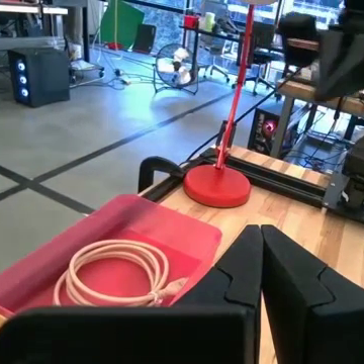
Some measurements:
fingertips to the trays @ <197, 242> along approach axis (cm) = 36.4
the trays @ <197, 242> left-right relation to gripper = left
